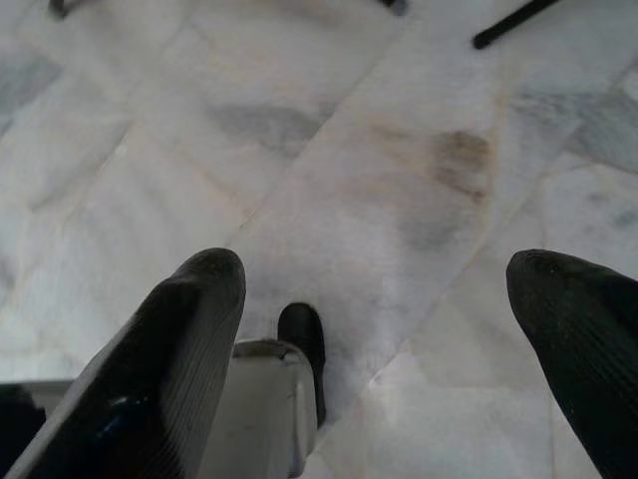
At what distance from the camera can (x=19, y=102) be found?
766 millimetres

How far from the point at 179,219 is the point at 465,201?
0.473 m

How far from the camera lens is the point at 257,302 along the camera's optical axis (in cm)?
65.1

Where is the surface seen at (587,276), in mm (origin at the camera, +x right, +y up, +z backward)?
(50, -8, -75)

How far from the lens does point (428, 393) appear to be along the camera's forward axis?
2.007ft

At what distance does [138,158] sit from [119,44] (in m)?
0.248

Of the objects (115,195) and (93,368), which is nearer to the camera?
(93,368)

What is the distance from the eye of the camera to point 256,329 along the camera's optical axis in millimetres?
646

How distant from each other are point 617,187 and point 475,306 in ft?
0.945

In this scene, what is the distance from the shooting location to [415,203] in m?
0.641

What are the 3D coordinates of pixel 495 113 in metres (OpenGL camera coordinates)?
(0.282, 0.192, -0.643)

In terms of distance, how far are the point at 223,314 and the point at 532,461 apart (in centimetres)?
68.7

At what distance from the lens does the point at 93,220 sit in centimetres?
70.2

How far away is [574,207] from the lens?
0.620 metres

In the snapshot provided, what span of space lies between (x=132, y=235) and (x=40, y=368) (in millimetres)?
280

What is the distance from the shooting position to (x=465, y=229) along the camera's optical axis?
630 millimetres

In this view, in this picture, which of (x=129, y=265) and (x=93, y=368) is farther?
(x=129, y=265)

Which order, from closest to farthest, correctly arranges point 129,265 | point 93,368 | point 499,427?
point 93,368 → point 499,427 → point 129,265

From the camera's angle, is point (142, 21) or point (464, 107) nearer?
point (464, 107)

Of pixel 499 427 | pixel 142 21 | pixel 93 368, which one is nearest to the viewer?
pixel 93 368

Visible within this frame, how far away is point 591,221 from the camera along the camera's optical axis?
0.616 metres

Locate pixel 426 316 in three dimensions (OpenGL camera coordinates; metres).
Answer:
(0.164, -0.131, -0.622)

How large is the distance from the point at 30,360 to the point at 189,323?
814 millimetres
